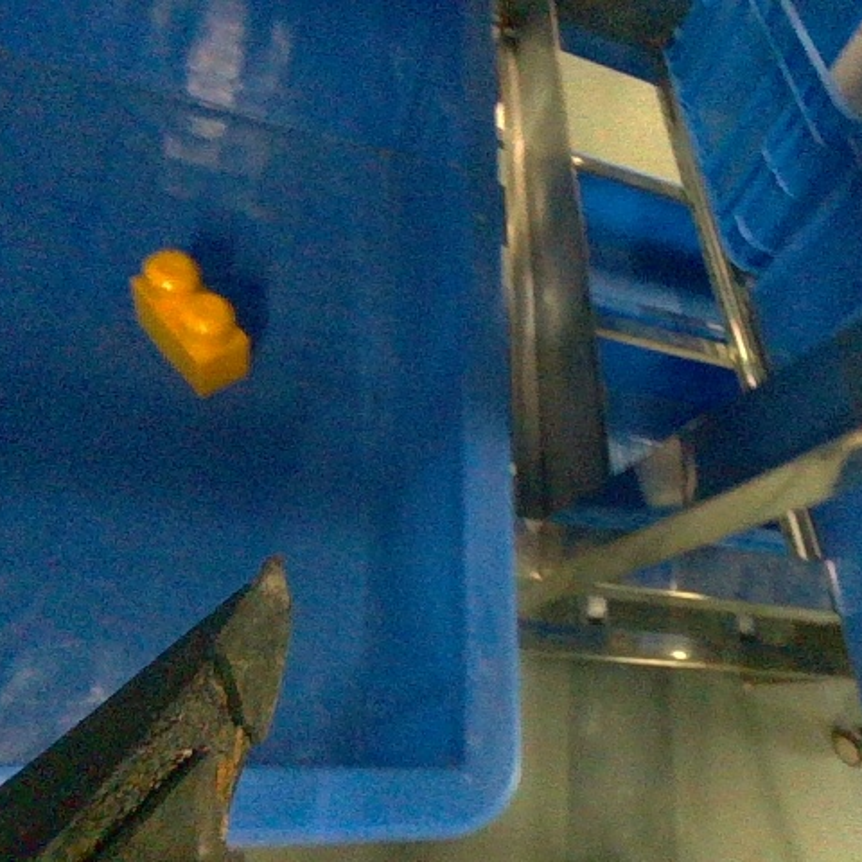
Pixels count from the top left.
(1) How far sideways must you move the gripper to be aligned with the yellow block?
Solution: Left by 173 mm.
(2) What's the approach-axis offset to the yellow block from the fingertips?
Solution: 271 mm.
